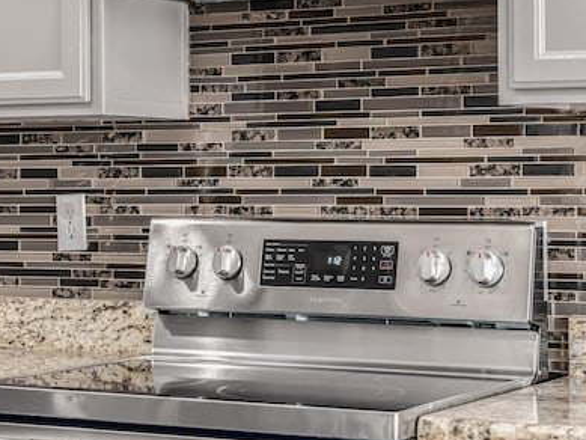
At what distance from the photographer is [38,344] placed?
3.02 m

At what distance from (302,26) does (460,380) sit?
77cm

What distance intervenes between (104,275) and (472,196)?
799mm

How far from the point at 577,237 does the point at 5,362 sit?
109 centimetres

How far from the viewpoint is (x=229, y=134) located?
2890 mm

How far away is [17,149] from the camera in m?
3.08

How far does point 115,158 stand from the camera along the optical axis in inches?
118

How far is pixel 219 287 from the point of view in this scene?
2719mm

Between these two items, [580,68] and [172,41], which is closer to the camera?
[580,68]

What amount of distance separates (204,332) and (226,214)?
25 cm

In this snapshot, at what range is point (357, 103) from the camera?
2.78m

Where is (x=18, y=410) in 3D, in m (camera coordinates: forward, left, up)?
(2.30, 0.43, -0.30)

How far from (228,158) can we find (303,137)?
0.17 metres

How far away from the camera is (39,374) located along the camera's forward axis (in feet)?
8.24

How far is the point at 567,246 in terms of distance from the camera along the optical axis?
2.59 metres

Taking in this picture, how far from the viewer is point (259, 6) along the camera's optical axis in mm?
2861

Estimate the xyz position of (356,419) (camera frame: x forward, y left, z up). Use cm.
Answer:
(204, -9, -28)

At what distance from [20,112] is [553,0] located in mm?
1032

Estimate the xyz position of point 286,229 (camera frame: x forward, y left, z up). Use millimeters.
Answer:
(2679, 11, -18)

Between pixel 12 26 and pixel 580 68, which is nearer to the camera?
pixel 580 68
